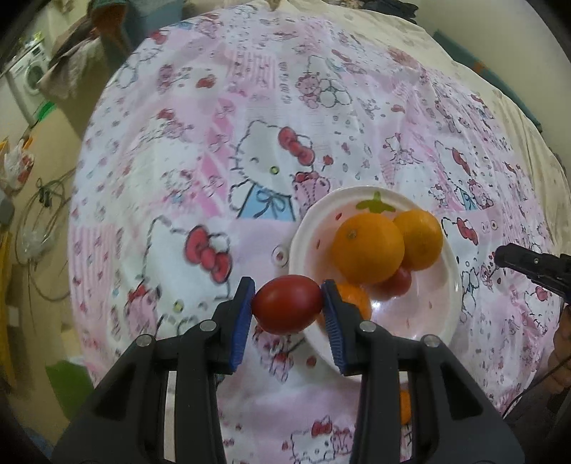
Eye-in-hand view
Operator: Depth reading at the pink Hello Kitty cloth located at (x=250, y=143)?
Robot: Around 22.8 cm.
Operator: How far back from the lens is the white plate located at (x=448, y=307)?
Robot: I'd say 18.1 cm.
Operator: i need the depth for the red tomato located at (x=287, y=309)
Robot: It's 10.4 cm away.
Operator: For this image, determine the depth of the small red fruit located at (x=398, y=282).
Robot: Estimated at 18.3 cm.
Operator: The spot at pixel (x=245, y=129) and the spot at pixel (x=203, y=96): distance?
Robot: About 8.2 cm apart.
